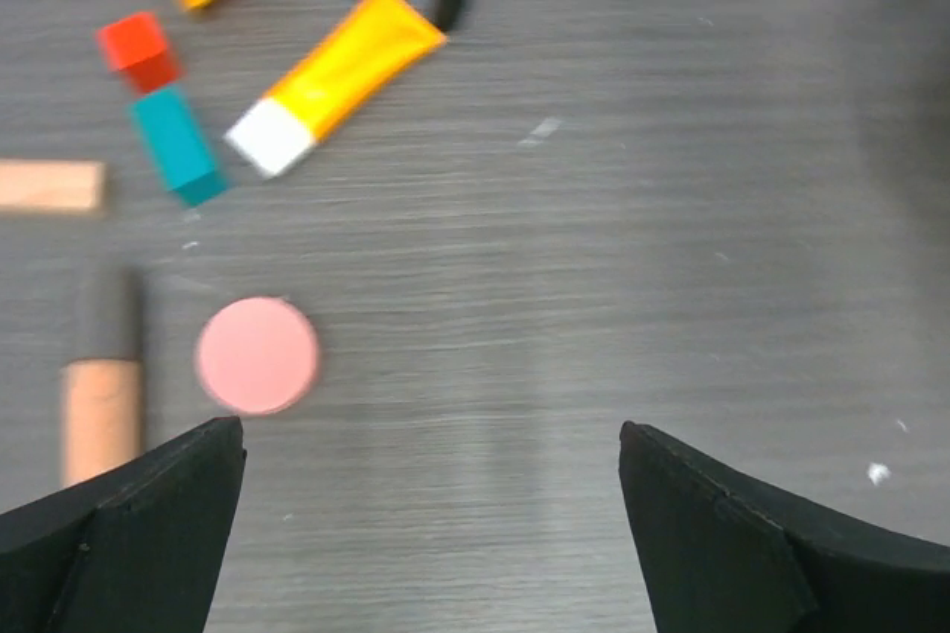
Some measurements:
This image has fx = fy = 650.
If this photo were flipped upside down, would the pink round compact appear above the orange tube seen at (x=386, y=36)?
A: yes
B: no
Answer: A: yes
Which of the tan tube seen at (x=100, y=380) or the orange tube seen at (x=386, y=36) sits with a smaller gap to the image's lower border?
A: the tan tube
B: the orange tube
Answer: A: the tan tube
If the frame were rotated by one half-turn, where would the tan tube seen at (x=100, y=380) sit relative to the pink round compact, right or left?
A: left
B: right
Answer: B: right
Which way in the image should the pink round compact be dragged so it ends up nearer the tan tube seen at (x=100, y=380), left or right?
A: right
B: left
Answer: B: left
